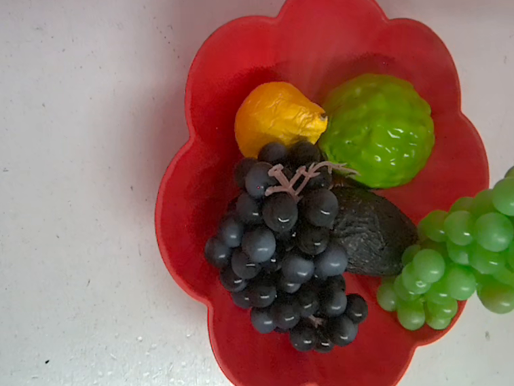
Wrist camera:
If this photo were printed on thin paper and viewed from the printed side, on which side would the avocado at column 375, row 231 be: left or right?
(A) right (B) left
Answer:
(A)
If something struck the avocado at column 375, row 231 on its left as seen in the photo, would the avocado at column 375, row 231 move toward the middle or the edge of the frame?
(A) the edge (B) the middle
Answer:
(A)
